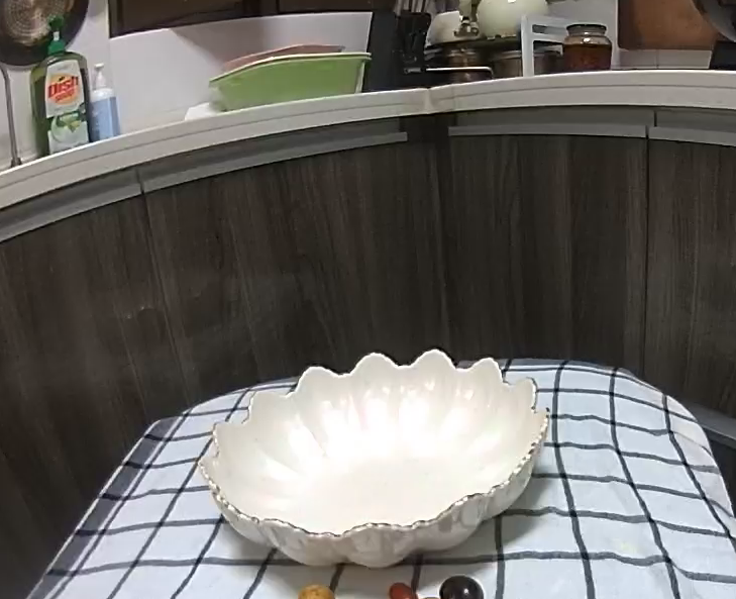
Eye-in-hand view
Q1. what depth is the spot at 667,25 at
Use inches. Answer in a sentence.
A1. That's 42.4 inches.

Q2. From the camera, how far is the spot at 441,477? Use inches. Tell me briefly.
A2. Close to 20.1 inches.

Q3. Between the spot at 450,368 and the spot at 526,69, which is nearer the lens? Answer in a sentence.
A3. The spot at 450,368 is nearer the lens.

Q4. closest to cam between the spot at 62,174 and the spot at 382,335? Tell me briefly.
A4. Should be the spot at 62,174.

Q5. Does the spot at 148,189 lie beyond 40 inches of the camera? Answer yes or no.
A5. No

Q6. Checking: how far is the spot at 450,368 from the spot at 62,174? Use inches. Tell me briefly.
A6. About 19.7 inches apart.

Q7. Distance of the spot at 667,25 relative to the spot at 441,477? Use inches. Tell me briefly.
A7. roughly 41.5 inches

